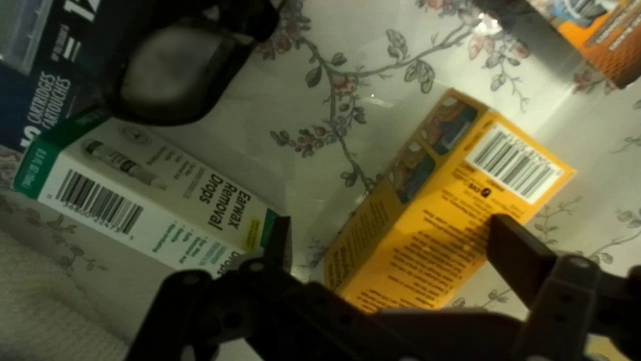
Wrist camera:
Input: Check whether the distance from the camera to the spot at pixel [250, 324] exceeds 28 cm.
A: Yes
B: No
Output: B: No
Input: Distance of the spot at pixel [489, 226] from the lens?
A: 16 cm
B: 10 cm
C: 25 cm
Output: A: 16 cm
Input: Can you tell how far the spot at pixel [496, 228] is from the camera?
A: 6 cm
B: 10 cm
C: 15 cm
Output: C: 15 cm
